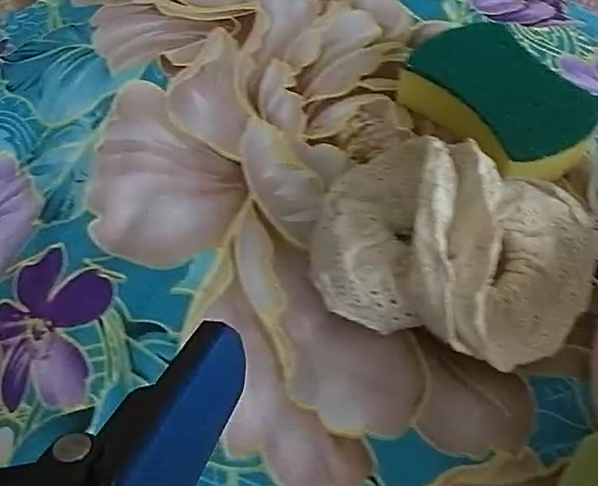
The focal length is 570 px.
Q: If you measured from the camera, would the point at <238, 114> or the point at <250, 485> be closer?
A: The point at <250, 485> sits closer.
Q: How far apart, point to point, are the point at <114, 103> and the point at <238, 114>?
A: roughly 72 mm
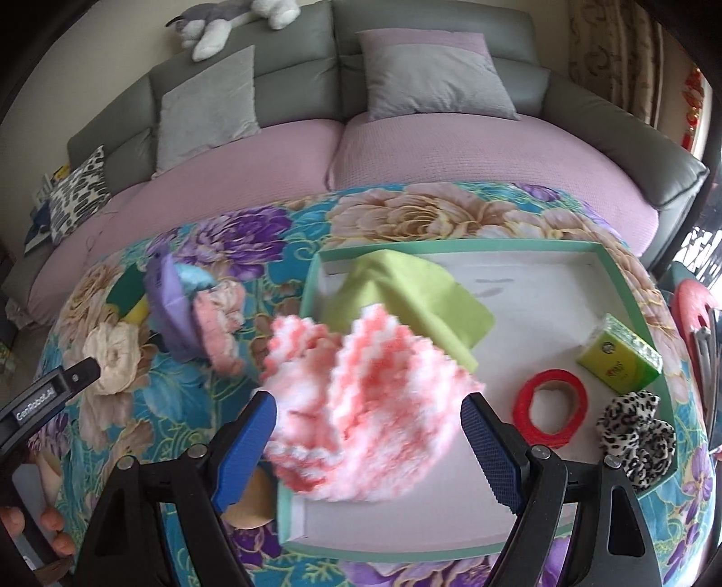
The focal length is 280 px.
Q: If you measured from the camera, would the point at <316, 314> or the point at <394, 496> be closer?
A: The point at <394, 496> sits closer.
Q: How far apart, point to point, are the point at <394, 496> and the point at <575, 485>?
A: roughly 111 mm
